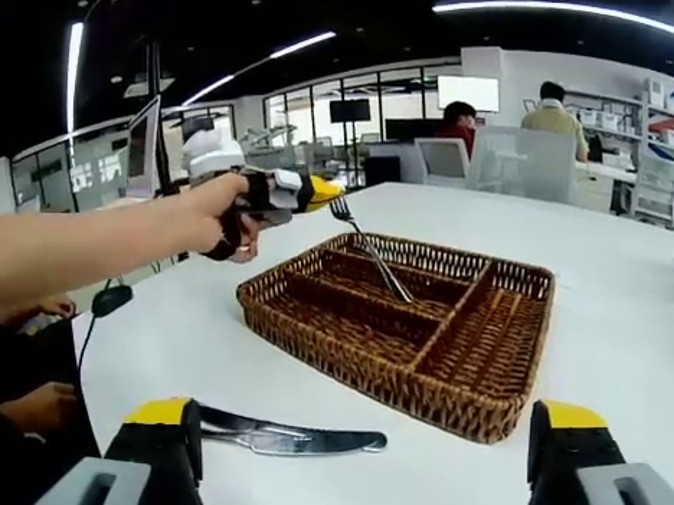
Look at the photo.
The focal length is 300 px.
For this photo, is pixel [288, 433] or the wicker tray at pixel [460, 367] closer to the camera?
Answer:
It looks like pixel [288, 433] is nearer.
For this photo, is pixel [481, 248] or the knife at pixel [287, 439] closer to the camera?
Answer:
It looks like the knife at pixel [287, 439] is nearer.
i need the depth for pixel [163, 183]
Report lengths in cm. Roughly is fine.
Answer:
Roughly 76 cm from the viewpoint.
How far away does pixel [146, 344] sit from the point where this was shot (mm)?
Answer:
I'd estimate 358 mm.
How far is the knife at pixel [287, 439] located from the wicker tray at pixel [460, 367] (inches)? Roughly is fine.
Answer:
approx 7 in
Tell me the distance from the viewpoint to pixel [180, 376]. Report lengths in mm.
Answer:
298 mm, roughly.
